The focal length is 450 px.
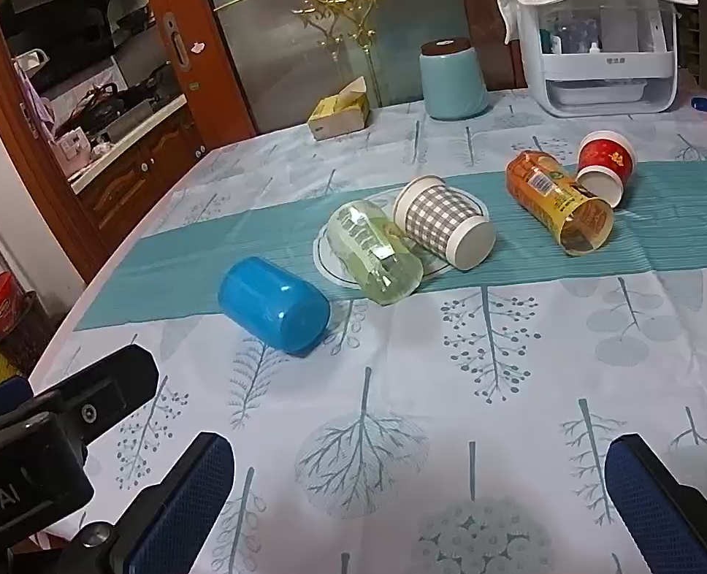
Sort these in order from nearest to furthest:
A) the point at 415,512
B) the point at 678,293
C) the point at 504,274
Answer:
the point at 415,512 → the point at 678,293 → the point at 504,274

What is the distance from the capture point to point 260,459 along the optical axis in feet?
1.341

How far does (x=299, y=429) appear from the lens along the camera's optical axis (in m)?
0.423

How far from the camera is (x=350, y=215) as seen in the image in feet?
1.790

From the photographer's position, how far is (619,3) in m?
0.630

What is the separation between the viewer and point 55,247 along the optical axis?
168.9cm

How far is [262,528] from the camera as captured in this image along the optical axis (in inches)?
13.81

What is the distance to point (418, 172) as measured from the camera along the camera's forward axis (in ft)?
2.496

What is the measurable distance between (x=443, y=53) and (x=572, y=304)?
64.7cm

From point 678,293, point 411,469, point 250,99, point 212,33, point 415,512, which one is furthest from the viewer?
point 250,99

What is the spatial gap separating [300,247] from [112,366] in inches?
20.90

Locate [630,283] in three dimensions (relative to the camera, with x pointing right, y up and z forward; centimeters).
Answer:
(30.5, 0.7, 42.9)

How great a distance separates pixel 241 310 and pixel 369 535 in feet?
0.948

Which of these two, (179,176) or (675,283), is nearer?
(675,283)

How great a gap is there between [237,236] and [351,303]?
322 mm

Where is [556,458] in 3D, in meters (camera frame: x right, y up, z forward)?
(0.163, -0.139, 0.318)

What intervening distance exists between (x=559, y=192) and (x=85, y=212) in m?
1.885

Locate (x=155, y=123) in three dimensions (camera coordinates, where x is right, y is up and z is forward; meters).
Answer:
(-1.144, 0.926, 2.246)

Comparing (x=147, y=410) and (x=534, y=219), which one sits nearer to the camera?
(x=147, y=410)

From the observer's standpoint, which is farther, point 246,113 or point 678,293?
point 246,113

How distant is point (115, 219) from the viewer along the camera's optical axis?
1975 millimetres

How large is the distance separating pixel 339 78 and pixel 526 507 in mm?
1140

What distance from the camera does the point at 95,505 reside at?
0.418 meters
